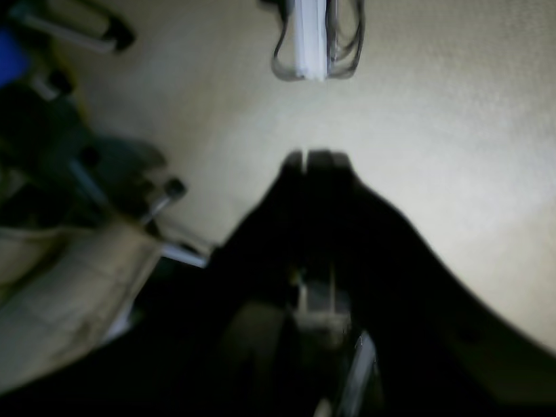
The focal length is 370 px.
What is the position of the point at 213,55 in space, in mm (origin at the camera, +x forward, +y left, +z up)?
(868, 145, 351)

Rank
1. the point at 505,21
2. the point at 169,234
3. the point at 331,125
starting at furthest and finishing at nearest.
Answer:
the point at 169,234 → the point at 331,125 → the point at 505,21

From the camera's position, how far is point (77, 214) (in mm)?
1200

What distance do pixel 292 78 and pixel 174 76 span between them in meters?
0.338

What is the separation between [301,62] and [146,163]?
2.721 feet

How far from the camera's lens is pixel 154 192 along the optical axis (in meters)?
1.490

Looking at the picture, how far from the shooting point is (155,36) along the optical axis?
2.961 ft

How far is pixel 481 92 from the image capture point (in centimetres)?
63.7

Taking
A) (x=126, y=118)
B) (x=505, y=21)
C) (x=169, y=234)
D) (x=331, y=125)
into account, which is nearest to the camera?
(x=505, y=21)

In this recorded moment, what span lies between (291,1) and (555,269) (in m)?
0.899

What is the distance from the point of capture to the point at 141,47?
95.1 centimetres

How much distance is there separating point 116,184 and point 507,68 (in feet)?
4.563

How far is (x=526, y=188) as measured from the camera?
2.428 feet

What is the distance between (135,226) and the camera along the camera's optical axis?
47.90 inches

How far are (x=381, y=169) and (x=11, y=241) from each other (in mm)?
917

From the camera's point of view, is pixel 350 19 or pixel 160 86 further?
pixel 160 86

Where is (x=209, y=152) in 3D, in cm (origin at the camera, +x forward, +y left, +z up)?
(115.8, 20.1, 17.2)

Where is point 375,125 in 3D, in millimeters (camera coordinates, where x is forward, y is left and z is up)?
(801, -219, 186)

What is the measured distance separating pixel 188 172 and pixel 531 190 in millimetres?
1011

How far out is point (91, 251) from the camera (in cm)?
111.8

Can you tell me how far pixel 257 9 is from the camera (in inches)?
28.61

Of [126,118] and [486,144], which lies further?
[126,118]

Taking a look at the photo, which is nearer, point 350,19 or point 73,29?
point 350,19
